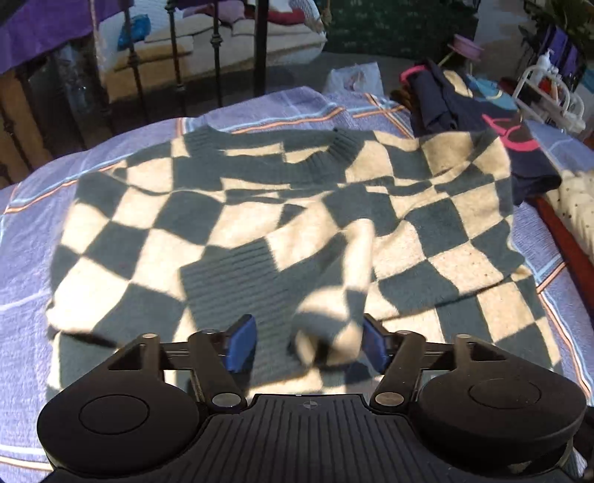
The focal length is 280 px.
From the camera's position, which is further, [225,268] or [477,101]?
[477,101]

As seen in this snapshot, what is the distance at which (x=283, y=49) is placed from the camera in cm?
99.6

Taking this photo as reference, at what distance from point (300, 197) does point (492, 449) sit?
22.3 centimetres

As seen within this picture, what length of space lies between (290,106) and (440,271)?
0.952 feet

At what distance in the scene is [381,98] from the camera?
35.9 cm

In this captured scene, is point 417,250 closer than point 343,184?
Yes

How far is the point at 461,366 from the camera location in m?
0.068

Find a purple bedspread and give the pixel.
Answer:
(30,237)

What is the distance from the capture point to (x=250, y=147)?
11.21 inches

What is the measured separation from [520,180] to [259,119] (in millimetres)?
348

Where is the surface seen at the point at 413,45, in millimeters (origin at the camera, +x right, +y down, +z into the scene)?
(964, -1895, 1844)

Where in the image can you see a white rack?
[550,93]

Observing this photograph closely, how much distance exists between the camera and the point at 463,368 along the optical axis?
0.217 ft

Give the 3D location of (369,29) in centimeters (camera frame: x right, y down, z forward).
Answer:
(50.9, -182.5, 166.1)

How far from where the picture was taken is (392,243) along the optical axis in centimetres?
20.6

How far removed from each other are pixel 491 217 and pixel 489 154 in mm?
66

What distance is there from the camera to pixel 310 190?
0.820 ft

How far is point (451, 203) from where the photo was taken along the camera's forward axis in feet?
0.733

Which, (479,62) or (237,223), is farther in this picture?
(479,62)
